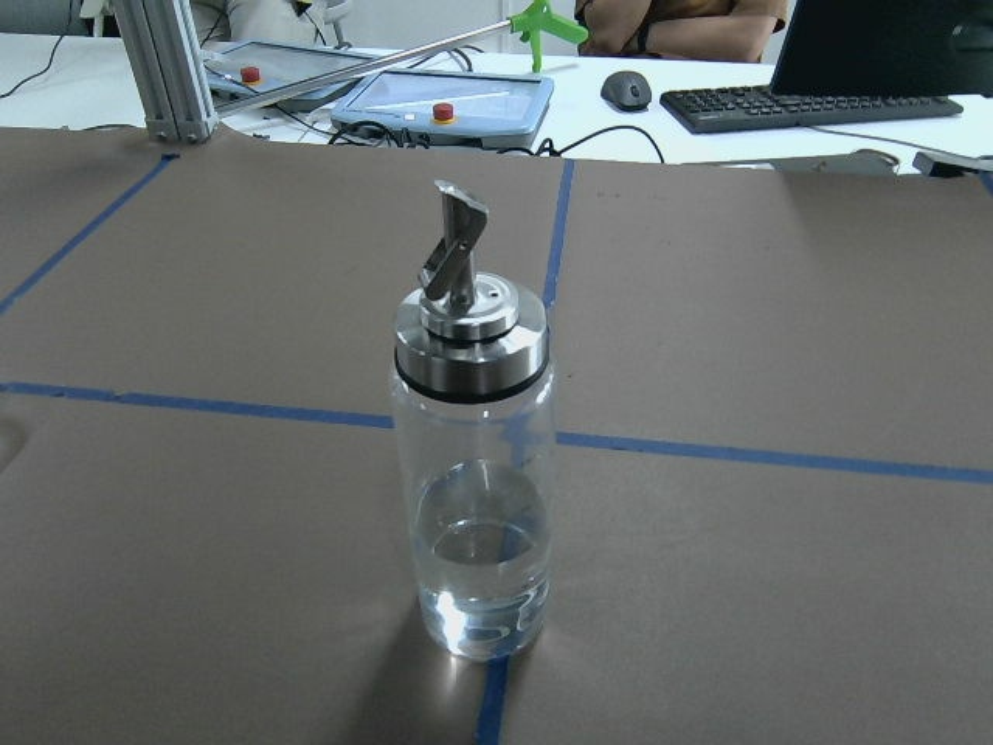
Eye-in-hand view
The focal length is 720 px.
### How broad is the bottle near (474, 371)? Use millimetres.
55

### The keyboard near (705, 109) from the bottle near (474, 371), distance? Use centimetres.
98.5

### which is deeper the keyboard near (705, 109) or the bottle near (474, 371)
keyboard

